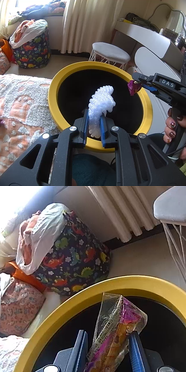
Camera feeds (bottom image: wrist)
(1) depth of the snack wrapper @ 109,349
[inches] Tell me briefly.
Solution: The camera depth at the snack wrapper @ 109,349 is 4.2 inches.
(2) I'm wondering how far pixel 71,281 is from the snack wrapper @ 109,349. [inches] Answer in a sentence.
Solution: A straight line from the snack wrapper @ 109,349 to pixel 71,281 would be 43.3 inches long.
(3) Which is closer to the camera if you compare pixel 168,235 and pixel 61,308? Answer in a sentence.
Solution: Of pixel 168,235 and pixel 61,308, the one in front from the camera's view is pixel 61,308.
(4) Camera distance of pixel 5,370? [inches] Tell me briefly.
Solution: The camera depth at pixel 5,370 is 11.3 inches.
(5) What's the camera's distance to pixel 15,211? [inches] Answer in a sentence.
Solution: From the viewpoint of this photo, pixel 15,211 is 59.9 inches away.
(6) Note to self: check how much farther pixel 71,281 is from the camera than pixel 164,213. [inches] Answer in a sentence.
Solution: Behind pixel 164,213, at a greater camera distance, sits pixel 71,281, by 26.9 inches.
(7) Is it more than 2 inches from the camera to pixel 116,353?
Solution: Yes
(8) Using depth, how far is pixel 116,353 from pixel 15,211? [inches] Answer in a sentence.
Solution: A straight line from pixel 116,353 to pixel 15,211 would be 68.7 inches long.
